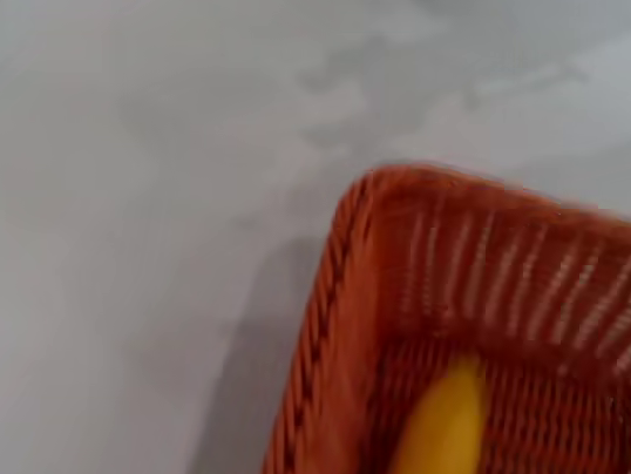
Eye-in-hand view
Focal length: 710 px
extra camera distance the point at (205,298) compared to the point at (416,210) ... 7.4 cm
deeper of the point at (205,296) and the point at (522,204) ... The point at (205,296)
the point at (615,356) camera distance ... 40.5 cm
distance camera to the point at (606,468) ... 38.8 cm
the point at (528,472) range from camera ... 38.1 cm
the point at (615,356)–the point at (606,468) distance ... 6.2 cm
